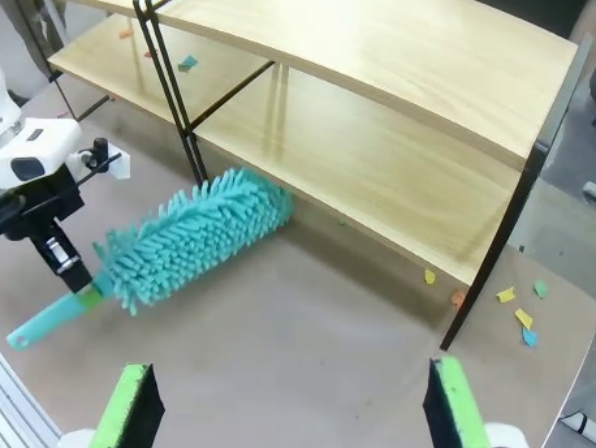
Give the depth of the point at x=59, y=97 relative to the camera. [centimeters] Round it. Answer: It's 95 cm away.
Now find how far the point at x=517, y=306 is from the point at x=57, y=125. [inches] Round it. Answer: That's roughly 23 in.
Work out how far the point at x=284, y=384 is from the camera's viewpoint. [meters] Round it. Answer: Close to 0.55 m.
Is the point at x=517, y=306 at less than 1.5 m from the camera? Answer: Yes.
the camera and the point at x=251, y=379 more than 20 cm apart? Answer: Yes.
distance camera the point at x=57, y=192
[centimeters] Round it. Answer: Maybe 40 cm.
